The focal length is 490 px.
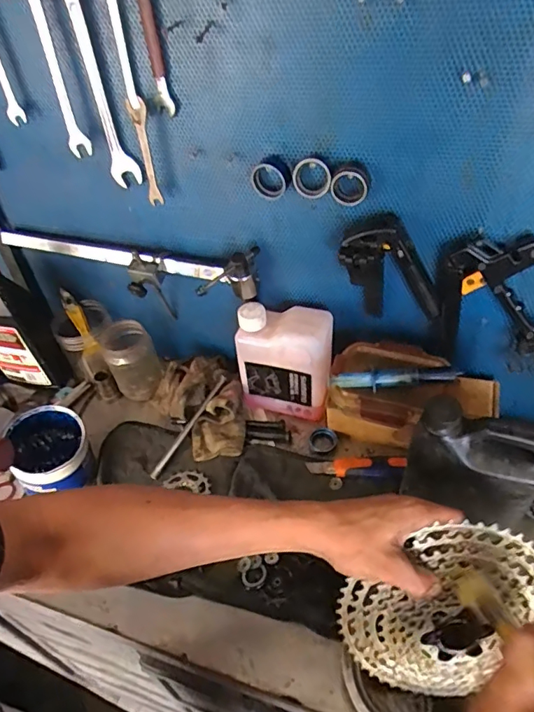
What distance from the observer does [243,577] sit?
571mm

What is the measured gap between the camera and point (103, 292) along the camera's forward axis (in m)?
0.770

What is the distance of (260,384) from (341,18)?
42.9 centimetres

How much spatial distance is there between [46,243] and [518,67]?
59.8 cm

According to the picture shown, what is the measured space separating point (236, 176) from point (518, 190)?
292 millimetres

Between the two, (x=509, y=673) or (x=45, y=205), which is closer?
(x=509, y=673)

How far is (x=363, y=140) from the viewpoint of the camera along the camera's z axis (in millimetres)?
497

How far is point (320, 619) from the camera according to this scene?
1.764 feet

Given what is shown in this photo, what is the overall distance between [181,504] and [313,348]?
283 millimetres

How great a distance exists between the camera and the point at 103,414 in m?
0.777

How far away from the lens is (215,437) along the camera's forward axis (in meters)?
0.702

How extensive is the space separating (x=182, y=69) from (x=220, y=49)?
0.047 metres

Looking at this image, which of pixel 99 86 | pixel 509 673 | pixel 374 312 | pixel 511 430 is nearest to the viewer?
pixel 509 673

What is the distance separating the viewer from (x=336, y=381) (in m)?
0.595

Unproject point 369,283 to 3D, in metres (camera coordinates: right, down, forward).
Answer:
(0.122, -0.087, 0.594)

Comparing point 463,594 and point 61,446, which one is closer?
point 463,594

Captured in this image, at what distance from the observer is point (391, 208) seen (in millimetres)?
535

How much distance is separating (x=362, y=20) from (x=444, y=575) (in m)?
0.484

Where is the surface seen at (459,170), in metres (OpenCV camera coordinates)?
(0.189, -0.182, 0.492)

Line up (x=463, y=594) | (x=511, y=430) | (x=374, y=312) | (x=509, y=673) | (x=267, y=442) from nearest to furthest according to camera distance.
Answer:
(x=509, y=673), (x=463, y=594), (x=511, y=430), (x=374, y=312), (x=267, y=442)

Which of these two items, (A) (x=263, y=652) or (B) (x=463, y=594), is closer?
(B) (x=463, y=594)

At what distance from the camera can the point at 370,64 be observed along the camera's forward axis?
45.4 cm

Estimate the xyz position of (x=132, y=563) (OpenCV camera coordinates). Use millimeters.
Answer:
(-107, 166, 388)
